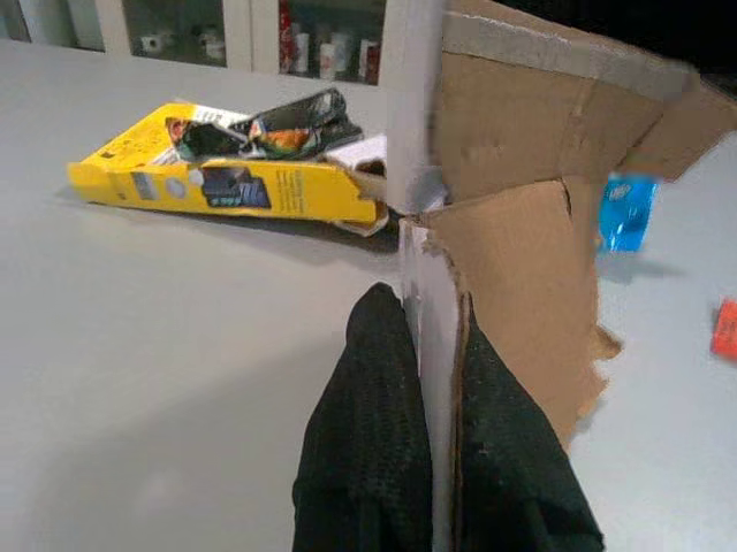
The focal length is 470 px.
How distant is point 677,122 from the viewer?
196 millimetres

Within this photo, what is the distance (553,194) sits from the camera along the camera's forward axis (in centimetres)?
16.3

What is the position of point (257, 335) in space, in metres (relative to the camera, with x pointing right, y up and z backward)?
(-0.053, -0.027, -0.219)

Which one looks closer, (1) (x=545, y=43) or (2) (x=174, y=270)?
(1) (x=545, y=43)

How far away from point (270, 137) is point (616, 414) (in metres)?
0.24

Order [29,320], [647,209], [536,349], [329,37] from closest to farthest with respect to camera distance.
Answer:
[536,349]
[29,320]
[647,209]
[329,37]

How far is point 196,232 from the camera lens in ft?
0.93

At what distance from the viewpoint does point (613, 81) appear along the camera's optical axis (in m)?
0.15

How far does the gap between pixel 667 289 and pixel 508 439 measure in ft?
0.91

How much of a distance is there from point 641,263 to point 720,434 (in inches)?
5.46

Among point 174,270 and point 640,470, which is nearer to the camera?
point 640,470

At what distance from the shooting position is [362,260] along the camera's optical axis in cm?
27.8

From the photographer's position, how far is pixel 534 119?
13.6cm

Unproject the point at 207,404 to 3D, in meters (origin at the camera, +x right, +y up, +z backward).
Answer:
(-0.065, -0.050, -0.185)

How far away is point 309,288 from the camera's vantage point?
0.25 metres

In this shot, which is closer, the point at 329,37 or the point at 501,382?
the point at 501,382

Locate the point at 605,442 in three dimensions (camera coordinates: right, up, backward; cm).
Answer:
(9.2, -6.4, -18.2)

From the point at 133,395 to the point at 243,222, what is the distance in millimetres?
141

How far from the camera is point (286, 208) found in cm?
27.8

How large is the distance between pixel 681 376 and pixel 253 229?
9.65 inches

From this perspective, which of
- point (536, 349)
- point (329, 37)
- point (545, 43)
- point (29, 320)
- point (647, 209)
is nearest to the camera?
point (545, 43)

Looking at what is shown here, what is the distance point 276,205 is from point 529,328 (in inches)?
7.06

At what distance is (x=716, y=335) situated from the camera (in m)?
0.24
